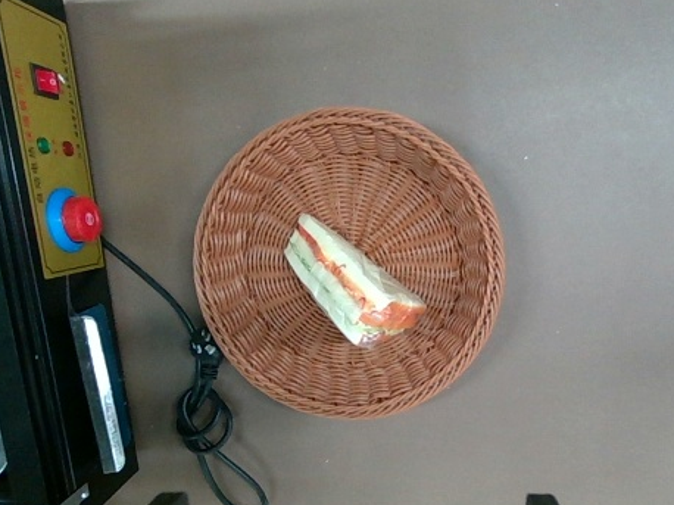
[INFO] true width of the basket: 11.5 inches.
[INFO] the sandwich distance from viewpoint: 19.2 inches.
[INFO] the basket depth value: 21.3 inches.
